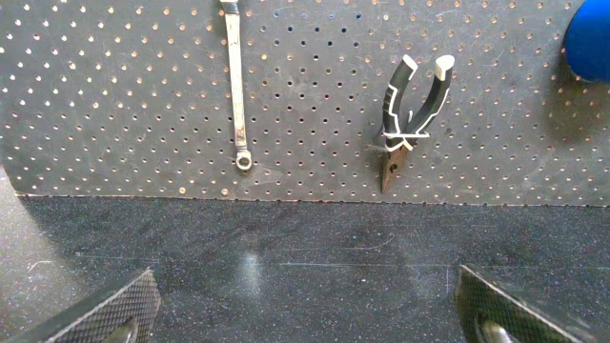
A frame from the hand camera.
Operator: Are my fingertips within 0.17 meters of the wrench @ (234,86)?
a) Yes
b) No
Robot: b
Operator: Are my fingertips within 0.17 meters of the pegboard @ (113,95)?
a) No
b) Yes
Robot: a
